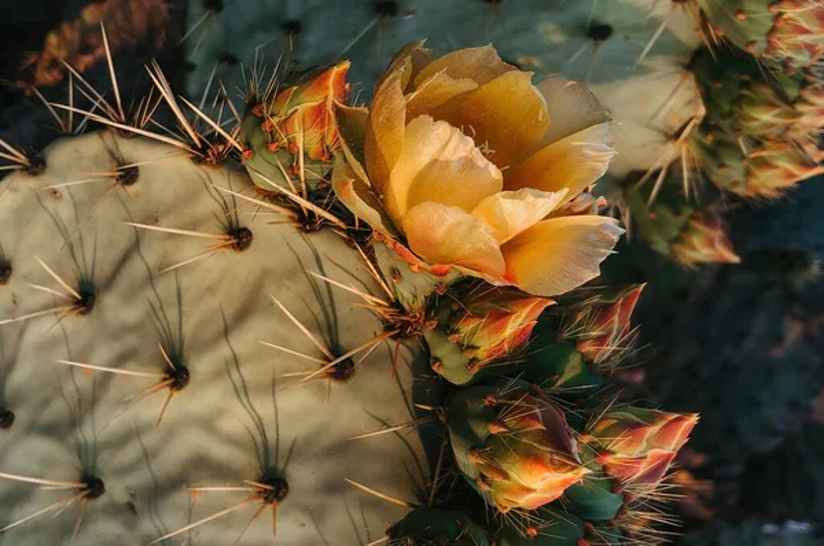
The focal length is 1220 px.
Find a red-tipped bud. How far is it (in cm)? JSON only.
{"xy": [640, 442], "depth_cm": 31.5}
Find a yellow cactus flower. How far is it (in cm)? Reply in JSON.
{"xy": [481, 169], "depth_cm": 27.6}
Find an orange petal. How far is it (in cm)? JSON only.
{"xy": [385, 131], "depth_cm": 28.0}
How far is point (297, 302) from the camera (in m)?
0.35
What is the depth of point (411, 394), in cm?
34.2
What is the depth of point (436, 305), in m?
0.33
